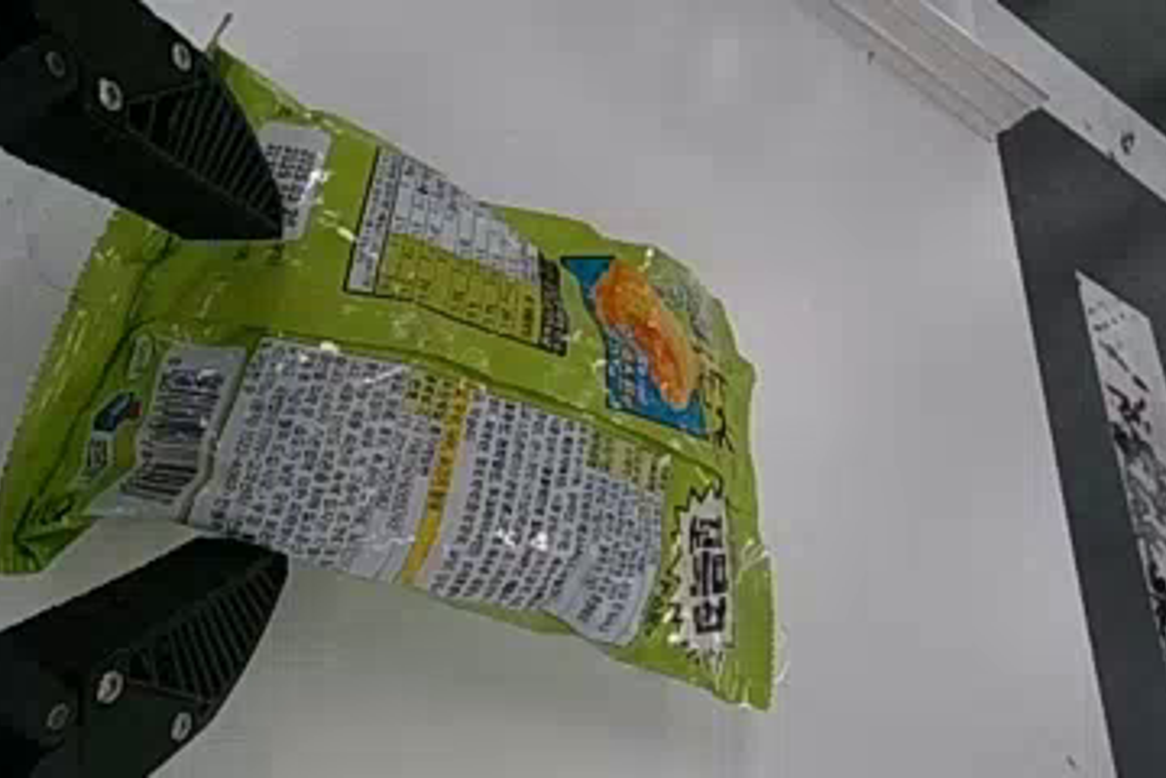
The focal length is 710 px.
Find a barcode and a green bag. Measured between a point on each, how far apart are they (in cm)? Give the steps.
Barcode: at (182, 419), depth: about 17.0 cm
Green bag: at (419, 393), depth: about 18.1 cm
Difference in the image plane: about 5.6 cm
Depth difference = 18.1 - 17.0 = 1.1 cm
Total distance = sqrt(difference in the image plane^2 + depth difference^2) = sqrt(5.6^2 + 1.1^2) = 5.7 cm
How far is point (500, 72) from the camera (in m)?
0.332
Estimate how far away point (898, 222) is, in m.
0.440
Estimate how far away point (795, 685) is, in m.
0.274
